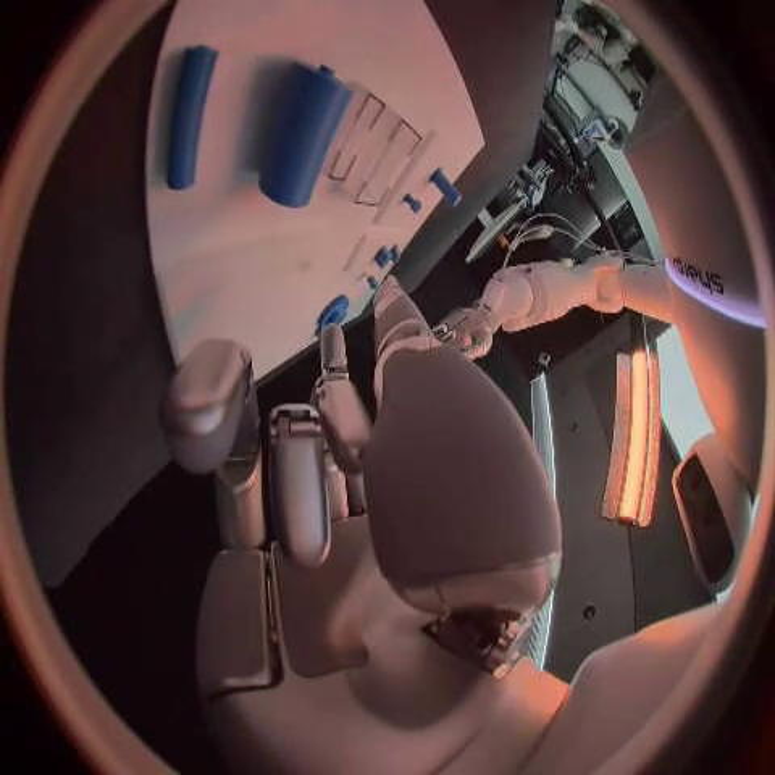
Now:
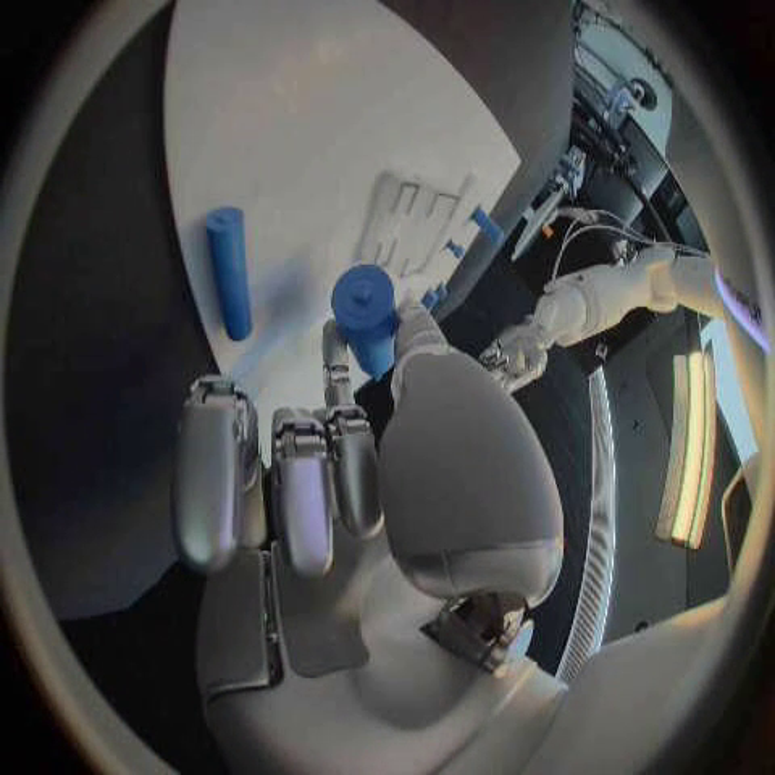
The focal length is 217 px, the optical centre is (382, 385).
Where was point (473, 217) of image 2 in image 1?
[435, 178]
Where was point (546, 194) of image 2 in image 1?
[505, 204]
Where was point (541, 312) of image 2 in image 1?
[489, 295]
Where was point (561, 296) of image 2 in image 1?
[509, 283]
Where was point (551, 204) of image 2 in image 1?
[508, 214]
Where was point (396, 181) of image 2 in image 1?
[364, 90]
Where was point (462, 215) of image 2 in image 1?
[424, 171]
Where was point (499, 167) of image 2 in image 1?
[464, 138]
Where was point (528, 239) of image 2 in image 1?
[483, 245]
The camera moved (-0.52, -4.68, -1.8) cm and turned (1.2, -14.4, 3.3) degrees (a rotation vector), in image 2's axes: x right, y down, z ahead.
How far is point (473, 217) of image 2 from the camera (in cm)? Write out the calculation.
Same point in image 1: (435, 178)
Lens distortion: too large to triangulate
Depth by eye ≈ 22.0 cm
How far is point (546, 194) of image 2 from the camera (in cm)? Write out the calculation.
Same point in image 1: (505, 204)
Lens distortion: too large to triangulate
Depth by eye ≈ 102.9 cm
